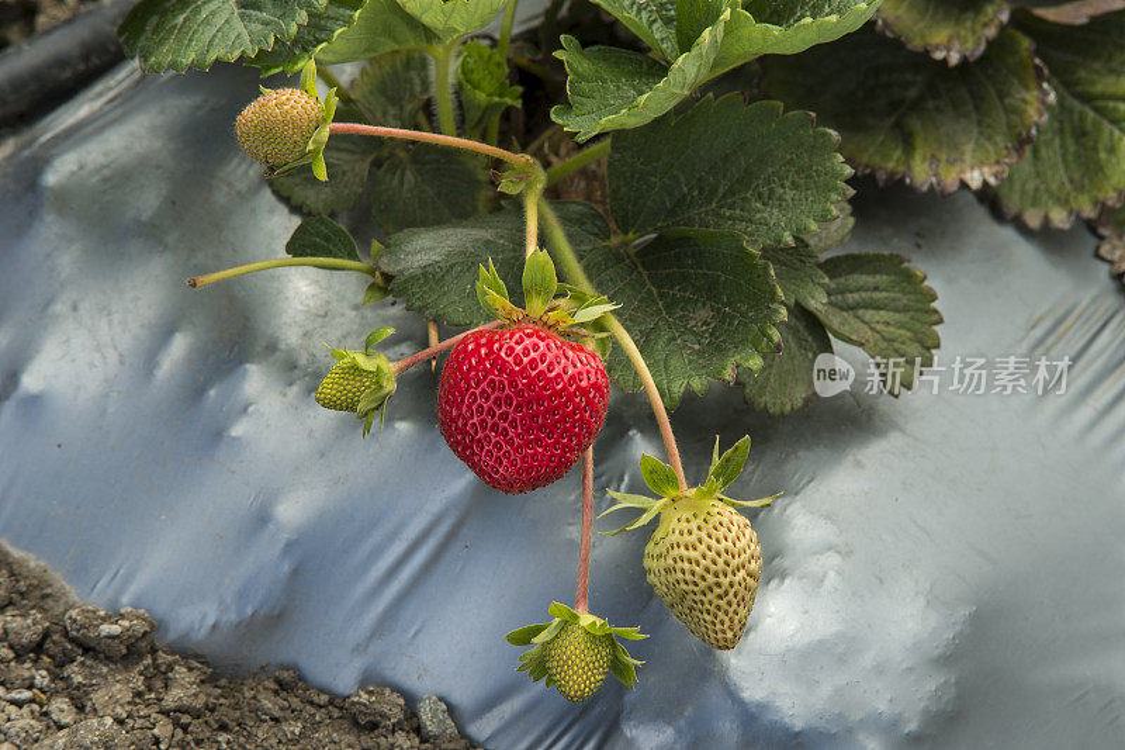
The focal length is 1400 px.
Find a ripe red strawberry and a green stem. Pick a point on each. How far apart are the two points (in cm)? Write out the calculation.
Ripe red strawberry: pixel (521, 404), depth ≈ 26.5 cm
Green stem: pixel (615, 329), depth ≈ 29.1 cm
Difference across the image ≈ 2.4 cm
Depth difference = 29.1 − 26.5 = 2.6 cm
Straight-line distance = √(difference across the image² + depth difference²) = √(2.4² + 2.6²) = 3.5 cm
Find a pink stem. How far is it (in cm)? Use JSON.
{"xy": [432, 140], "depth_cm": 29.4}
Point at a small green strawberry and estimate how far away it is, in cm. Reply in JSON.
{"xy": [701, 546], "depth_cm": 26.6}
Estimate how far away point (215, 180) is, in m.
0.364
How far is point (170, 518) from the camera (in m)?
0.330
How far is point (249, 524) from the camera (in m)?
0.328
